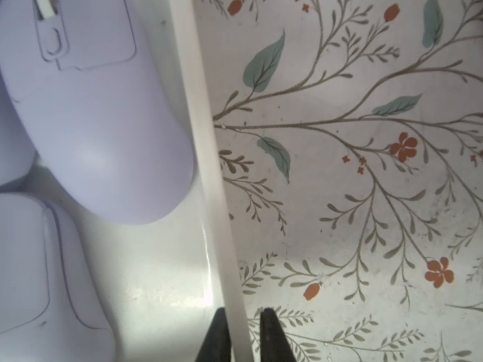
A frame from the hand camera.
hand lateral shift for the mouse @ (108,135) (cm; count right as positive): -5.6
forward distance from fingertips along the gripper's axis to the mouse @ (108,135) (cm): 3.2
hand-cam up/down offset from the tool axis to the mouse @ (108,135) (cm; use signs: + is up): 6.2
